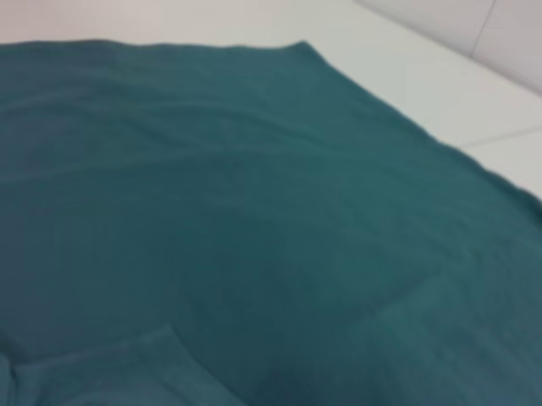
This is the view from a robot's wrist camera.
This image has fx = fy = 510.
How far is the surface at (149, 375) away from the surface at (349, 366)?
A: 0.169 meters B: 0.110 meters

B

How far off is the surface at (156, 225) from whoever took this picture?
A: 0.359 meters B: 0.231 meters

A

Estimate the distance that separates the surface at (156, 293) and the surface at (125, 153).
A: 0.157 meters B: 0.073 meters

A

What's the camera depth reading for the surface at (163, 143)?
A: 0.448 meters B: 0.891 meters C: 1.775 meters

A

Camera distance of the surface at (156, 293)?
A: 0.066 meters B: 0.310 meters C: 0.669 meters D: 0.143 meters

B

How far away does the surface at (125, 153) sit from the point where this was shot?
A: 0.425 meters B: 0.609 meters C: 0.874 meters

A

